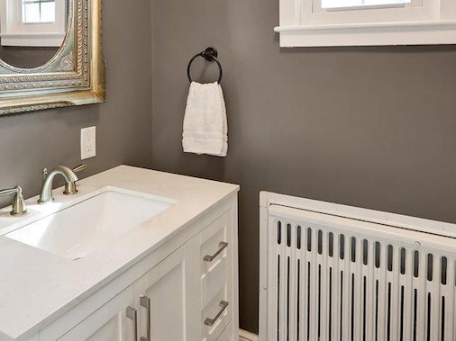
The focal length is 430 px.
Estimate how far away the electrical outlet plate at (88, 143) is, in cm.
157.9
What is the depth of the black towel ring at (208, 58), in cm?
173.0
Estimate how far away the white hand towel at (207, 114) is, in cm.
167.3
